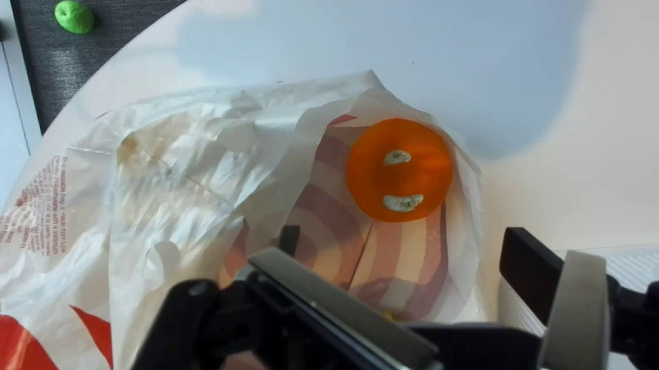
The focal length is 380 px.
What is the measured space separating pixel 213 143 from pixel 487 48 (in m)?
0.216

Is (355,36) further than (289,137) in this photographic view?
Yes

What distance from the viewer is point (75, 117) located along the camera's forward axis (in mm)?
329

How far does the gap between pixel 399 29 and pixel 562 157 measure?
0.533 feet

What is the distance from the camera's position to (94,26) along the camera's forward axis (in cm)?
110.0

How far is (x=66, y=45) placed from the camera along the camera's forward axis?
112.1cm

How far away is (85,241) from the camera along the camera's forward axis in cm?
26.9

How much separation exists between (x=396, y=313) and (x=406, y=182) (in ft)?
0.479

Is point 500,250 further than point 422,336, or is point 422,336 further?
point 500,250

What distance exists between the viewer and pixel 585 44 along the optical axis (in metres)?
0.277

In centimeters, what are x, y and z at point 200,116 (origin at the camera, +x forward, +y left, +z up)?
(18.4, 6.4, 3.4)

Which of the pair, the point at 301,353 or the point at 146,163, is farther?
the point at 146,163

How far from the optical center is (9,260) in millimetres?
277

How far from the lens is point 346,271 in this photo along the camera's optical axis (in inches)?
13.11

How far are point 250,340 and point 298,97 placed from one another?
128mm

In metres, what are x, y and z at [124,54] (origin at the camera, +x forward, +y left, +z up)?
(0.311, 0.170, 0.109)

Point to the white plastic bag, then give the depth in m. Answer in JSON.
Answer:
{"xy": [206, 169], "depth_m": 0.190}

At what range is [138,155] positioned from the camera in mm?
190
